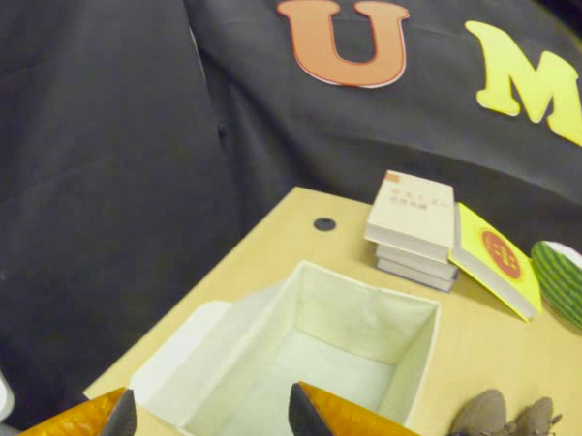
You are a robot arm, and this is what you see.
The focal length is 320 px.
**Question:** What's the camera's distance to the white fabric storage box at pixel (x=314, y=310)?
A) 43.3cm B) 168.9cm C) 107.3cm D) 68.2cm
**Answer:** A

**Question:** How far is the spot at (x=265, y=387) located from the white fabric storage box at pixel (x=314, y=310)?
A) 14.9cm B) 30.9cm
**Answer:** A

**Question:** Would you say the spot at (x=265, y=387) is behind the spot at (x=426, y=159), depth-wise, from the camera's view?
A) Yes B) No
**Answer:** B

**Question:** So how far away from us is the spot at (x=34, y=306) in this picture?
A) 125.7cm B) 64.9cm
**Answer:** B

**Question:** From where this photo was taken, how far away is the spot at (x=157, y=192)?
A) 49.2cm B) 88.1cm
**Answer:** B

